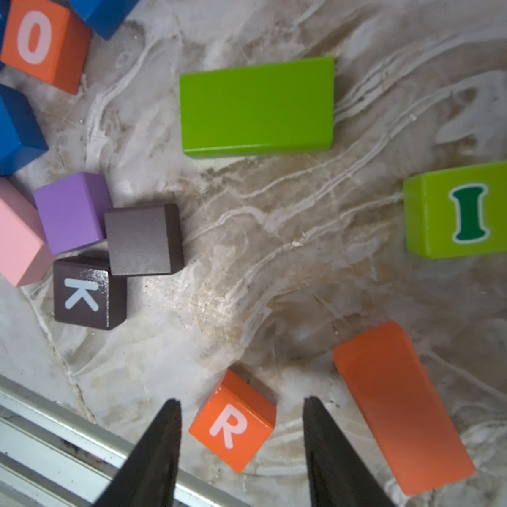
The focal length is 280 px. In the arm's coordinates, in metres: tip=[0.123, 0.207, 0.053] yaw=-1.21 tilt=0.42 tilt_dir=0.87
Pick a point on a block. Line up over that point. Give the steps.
Block: pixel (461, 213)
Spot straight below the gripper: (264, 356)
Error right in the image ≈ 0.070 m
Error up in the image ≈ 0.063 m
Image right, in the arm's axes = (cos(yaw), sin(yaw)) = (cos(-1.21), sin(-1.21)) = (0.353, -0.936)
Image up, in the arm's axes = (-sin(yaw), cos(yaw)) = (0.936, 0.353)
Move = error right * image right + error up * image up = 0.070 * (0.353, -0.936) + 0.063 * (0.936, 0.353) = (0.084, -0.043) m
New position = tip + move = (0.123, 0.207) + (0.084, -0.043) = (0.207, 0.164) m
Distance to move = sqrt(0.084^2 + (-0.043)^2) = 0.094 m
Lined up before the move (within 0.02 m)? 0.094 >= 0.02, so no
